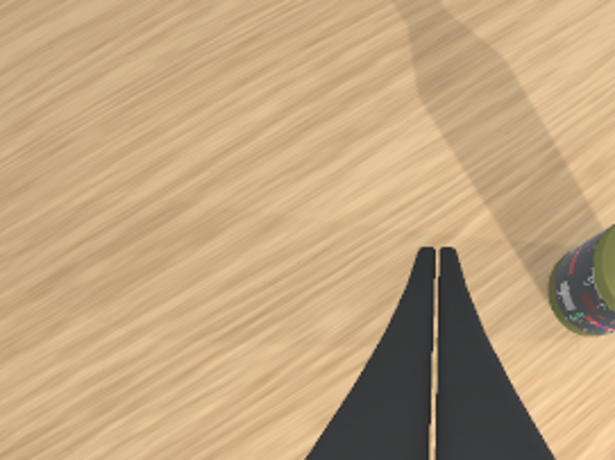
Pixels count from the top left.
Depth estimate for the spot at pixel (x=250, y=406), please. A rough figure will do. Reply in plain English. Estimated at 446 millimetres.
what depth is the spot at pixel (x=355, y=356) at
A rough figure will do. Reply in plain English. Roughly 454 millimetres from the viewpoint.
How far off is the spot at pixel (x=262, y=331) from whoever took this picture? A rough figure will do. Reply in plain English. Roughly 458 millimetres from the viewpoint.
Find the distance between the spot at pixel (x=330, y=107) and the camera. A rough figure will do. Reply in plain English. The spot at pixel (x=330, y=107) sits about 497 millimetres away.
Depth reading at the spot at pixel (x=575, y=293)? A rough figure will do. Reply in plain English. I'd say 411 millimetres.
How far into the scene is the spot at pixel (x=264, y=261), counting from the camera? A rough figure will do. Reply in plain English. Depth: 470 millimetres.
